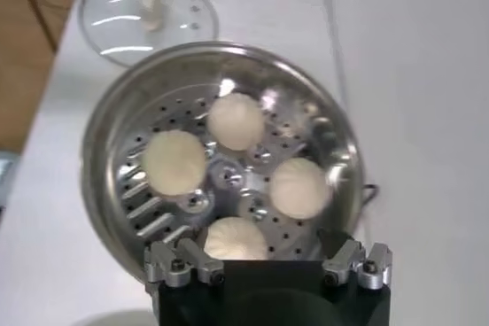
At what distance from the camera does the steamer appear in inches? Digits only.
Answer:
12.4
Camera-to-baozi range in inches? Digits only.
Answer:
14.3
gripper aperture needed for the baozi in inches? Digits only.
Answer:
2.9
